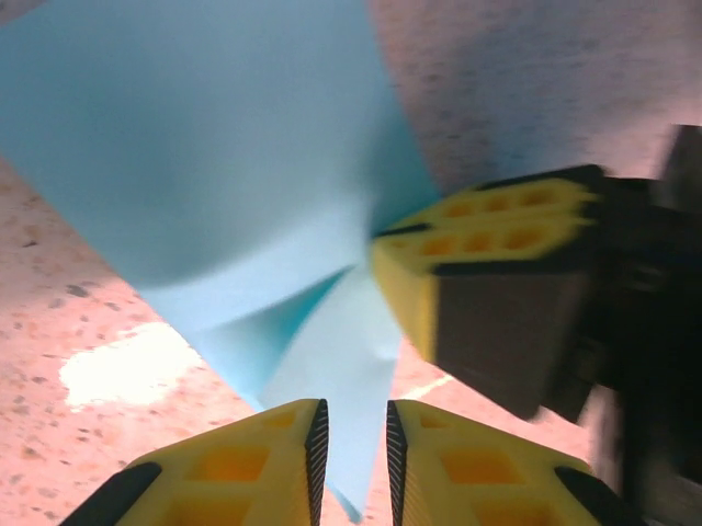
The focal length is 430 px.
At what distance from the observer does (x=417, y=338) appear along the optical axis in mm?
126

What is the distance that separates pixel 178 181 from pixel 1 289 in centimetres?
5.0

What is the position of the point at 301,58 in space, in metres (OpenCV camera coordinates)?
(-0.014, -0.056, 0.116)

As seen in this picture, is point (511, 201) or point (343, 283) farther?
point (343, 283)

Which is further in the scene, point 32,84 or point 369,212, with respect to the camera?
point 369,212

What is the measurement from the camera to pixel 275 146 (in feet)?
0.40

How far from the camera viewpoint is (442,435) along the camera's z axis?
0.233 feet

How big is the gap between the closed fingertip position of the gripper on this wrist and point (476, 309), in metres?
0.04

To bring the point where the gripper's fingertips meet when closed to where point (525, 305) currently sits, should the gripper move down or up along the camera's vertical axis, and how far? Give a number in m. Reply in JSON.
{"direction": "up", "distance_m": 0.024}

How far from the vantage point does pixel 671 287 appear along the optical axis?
0.285 feet

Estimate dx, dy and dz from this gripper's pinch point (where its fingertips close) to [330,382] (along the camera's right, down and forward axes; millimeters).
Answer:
(-9, 11, 66)

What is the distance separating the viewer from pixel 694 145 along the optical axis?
0.377 feet

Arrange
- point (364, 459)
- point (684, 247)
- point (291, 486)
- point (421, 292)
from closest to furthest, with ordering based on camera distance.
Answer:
1. point (291, 486)
2. point (684, 247)
3. point (421, 292)
4. point (364, 459)

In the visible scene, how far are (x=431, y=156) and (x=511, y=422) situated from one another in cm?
15.1

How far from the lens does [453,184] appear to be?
5.99 inches

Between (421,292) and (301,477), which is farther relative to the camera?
(421,292)

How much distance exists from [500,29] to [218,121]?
9.6cm

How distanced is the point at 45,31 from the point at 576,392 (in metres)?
0.15

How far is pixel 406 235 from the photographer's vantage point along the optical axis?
0.13m

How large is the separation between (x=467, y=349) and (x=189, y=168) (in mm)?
90

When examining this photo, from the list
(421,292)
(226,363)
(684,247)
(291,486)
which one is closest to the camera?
(291,486)

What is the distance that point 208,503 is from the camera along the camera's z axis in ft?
0.19

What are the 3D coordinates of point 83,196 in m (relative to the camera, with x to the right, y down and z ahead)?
(-0.067, -0.016, 0.106)

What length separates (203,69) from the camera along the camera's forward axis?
0.11 meters

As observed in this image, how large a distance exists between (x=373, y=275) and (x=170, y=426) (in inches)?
3.27

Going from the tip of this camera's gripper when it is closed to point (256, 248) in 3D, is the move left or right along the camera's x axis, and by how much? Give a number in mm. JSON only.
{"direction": "left", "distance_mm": 30}

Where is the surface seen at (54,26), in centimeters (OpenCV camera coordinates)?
(-6.5, -5.2, 9.2)
